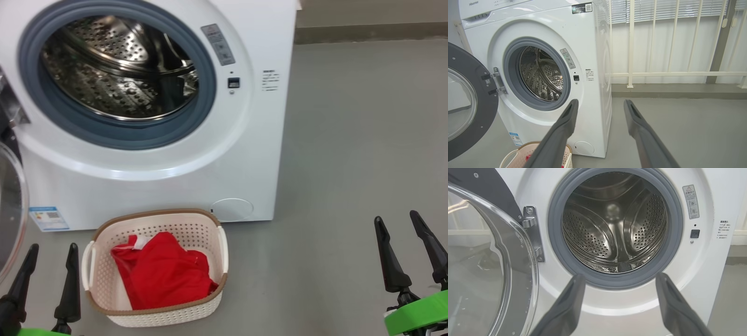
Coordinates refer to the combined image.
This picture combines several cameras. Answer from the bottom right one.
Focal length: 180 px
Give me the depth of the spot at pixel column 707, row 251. 42.8 centimetres
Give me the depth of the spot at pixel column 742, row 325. 70.7 centimetres
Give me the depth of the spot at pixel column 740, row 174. 35.2 centimetres
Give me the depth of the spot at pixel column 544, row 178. 39.9 centimetres
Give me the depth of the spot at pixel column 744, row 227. 126.0 centimetres
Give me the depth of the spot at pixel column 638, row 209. 72.1 centimetres
